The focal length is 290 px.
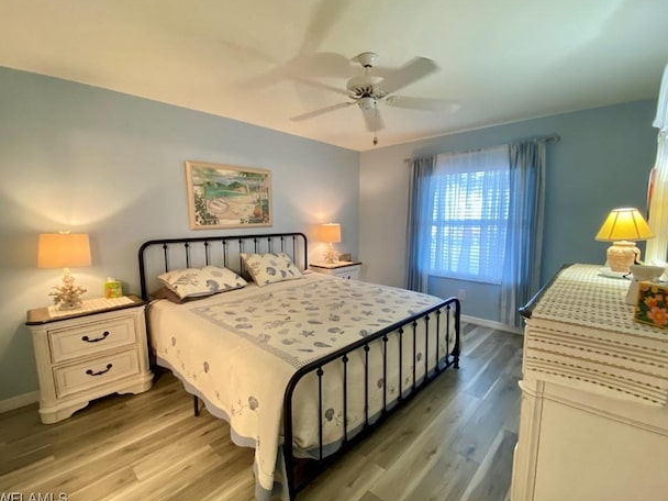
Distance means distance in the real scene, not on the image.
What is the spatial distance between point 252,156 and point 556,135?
3398mm

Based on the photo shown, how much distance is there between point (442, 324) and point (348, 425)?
4.09 feet

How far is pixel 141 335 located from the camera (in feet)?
7.92

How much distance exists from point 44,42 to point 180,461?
271 centimetres

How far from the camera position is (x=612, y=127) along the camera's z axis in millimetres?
2846

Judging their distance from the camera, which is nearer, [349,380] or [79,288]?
[349,380]

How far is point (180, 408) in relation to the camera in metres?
2.25

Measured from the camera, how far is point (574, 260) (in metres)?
3.13

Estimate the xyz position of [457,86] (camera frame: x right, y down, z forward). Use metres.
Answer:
(1.04, -1.38, 2.44)

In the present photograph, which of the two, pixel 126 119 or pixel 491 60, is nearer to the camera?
pixel 491 60

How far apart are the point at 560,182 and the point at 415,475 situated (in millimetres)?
3220

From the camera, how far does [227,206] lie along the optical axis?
10.9ft

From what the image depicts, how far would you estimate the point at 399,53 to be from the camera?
6.36ft

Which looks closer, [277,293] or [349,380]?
[349,380]

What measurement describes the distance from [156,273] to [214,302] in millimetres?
805

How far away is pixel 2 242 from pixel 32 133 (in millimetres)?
836

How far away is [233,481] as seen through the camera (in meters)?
1.61

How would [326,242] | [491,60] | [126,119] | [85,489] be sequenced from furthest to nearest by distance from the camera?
[326,242] > [126,119] > [491,60] > [85,489]

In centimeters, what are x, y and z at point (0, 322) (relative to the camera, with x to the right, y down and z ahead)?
(-246, 53, 215)

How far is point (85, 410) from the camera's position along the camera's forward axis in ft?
7.27

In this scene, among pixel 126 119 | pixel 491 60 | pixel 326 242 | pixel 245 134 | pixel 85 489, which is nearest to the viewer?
pixel 85 489

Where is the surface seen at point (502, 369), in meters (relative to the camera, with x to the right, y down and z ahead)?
(1.57, 1.11, 2.70)

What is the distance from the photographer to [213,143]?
3142mm
